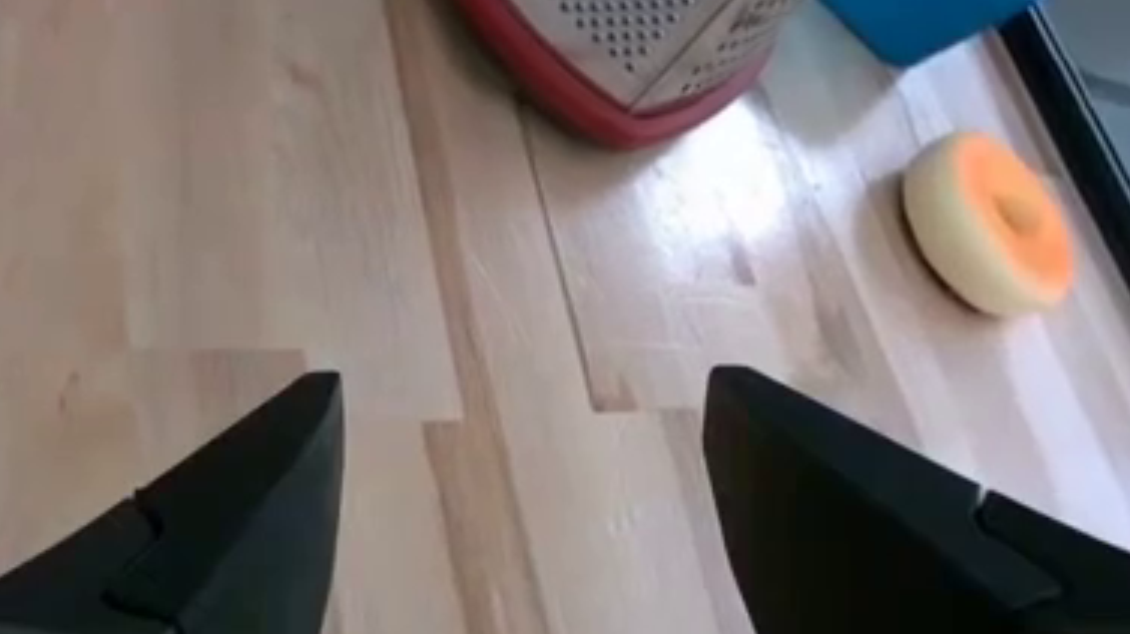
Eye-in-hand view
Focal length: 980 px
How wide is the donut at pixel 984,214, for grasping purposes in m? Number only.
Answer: 0.081
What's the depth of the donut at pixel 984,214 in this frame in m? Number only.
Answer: 0.397
